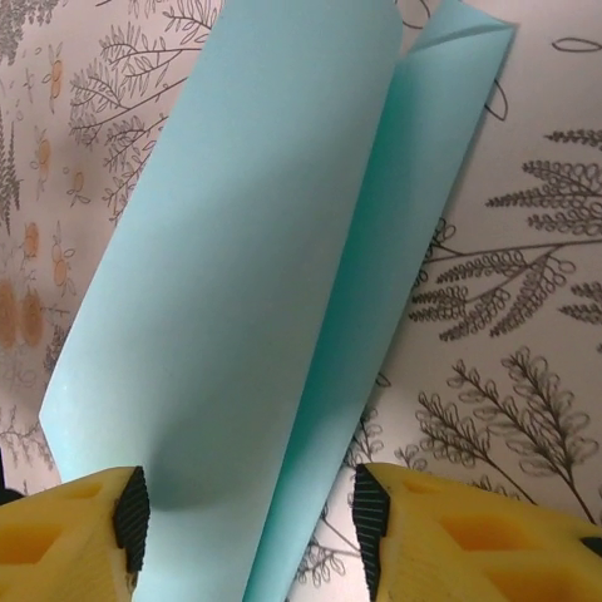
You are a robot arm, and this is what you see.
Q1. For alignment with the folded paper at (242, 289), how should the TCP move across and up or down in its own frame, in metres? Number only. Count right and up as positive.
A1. [-0.002, 0.032]

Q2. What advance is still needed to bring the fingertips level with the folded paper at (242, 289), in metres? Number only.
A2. 0.021

